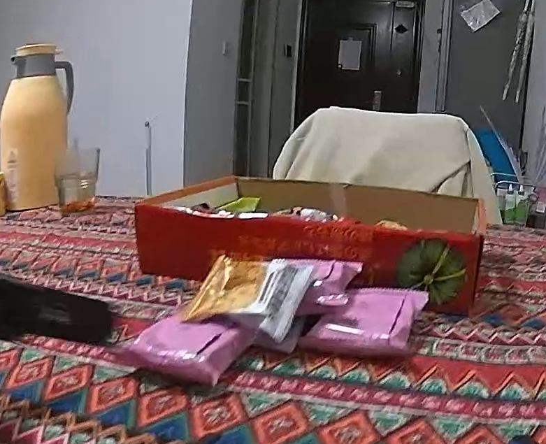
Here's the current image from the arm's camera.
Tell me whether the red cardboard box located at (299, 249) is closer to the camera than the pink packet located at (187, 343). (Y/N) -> N
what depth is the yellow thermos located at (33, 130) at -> 86.9 centimetres
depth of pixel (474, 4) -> 282.4 centimetres
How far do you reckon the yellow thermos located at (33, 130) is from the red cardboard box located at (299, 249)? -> 66.5 centimetres
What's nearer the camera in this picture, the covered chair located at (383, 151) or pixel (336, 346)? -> pixel (336, 346)
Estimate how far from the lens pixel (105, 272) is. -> 51.2 centimetres
